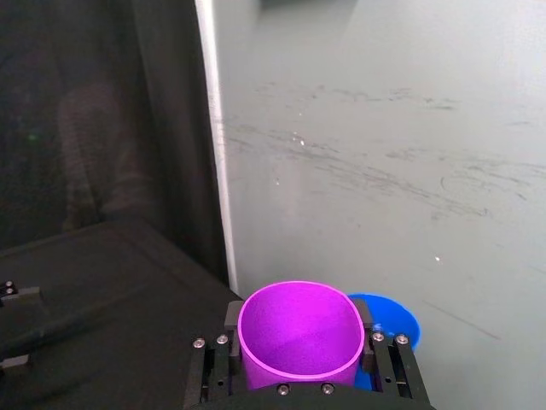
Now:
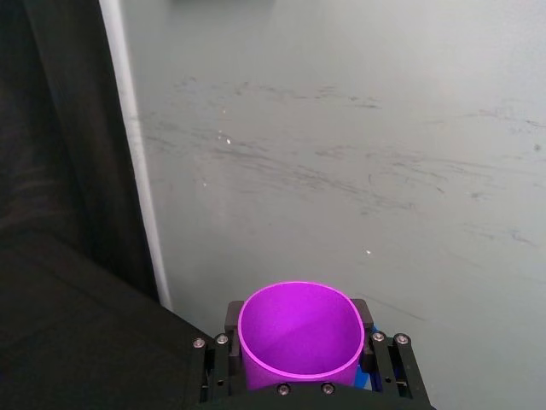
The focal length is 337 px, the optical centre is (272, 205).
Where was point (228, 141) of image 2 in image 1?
[301, 142]
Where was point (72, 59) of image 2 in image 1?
[170, 68]
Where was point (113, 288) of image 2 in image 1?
[190, 269]
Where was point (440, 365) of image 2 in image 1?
[516, 391]
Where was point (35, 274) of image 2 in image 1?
[129, 251]
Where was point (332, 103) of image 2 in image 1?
[405, 105]
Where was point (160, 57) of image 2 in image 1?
[245, 65]
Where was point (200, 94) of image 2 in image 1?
[278, 98]
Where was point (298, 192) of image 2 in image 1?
[367, 194]
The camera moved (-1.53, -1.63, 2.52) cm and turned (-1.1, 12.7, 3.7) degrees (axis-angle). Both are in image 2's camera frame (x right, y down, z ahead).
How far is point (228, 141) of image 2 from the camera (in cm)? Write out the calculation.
In image 1: (301, 142)
Lens distortion: small
Without the rotation = (301, 142) rotated by (1.1, -12.7, -3.7) degrees = (222, 135)
Disparity in x = 222 - 228 = -6 px, too small to triangulate
Depth: about 69.3 cm
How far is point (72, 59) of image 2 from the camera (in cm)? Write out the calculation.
In image 1: (170, 68)
Lens distortion: small
Without the rotation = (170, 68) rotated by (1.1, -12.7, -3.7) degrees = (69, 56)
Disparity in x = 69 - 72 = -3 px, too small to triangulate
Depth: about 73.1 cm
